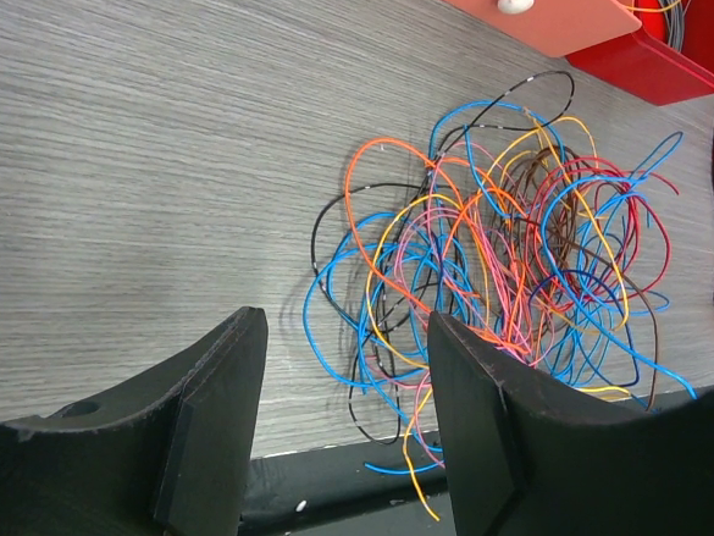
Query: What's the camera depth reading for the spot at pixel (128, 161)?
Result: Approx. 208 millimeters.
Query: Please give distance of the spot at pixel (602, 106) from the spot at pixel (608, 228).
Result: Approx. 106 millimeters.
Query: The spot at pixel (602, 106) is how far from the camera?
Result: Approx. 412 millimeters.
Query: What's the depth to the spot at pixel (608, 228)?
Result: Approx. 422 millimeters.
Query: Distance of the spot at pixel (23, 304) from the lens?
Result: Approx. 189 millimeters.
Query: Tell me how far it is between the spot at pixel (128, 161) and the spot at pixel (23, 304).
Result: Approx. 72 millimeters.
